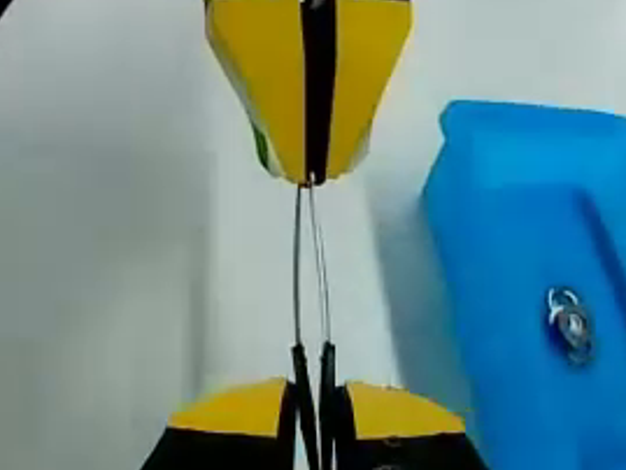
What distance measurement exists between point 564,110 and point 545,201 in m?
0.055

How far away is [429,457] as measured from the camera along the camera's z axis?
79 millimetres

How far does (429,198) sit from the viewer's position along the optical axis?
0.221 meters

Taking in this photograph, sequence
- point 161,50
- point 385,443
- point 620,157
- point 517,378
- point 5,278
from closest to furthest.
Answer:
point 385,443
point 517,378
point 5,278
point 620,157
point 161,50

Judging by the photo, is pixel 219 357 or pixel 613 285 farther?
pixel 613 285

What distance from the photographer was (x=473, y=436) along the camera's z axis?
17.3cm

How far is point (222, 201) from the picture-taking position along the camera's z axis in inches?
8.44

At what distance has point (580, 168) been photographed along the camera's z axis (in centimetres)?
23.8

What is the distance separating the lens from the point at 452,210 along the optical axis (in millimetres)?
196

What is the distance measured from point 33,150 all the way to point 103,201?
0.168 feet

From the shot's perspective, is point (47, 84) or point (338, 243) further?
point (47, 84)

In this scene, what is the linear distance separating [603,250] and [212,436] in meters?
0.226

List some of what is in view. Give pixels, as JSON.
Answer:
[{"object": "tweezers", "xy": [308, 257]}]

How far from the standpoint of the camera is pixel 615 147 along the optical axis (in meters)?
0.222

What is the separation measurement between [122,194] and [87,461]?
0.116 meters

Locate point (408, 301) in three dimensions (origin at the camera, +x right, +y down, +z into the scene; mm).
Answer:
(39, 28, 202)

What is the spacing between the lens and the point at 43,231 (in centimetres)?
19.0

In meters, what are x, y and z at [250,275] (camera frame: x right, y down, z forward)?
(-0.025, 0.017, 0.197)
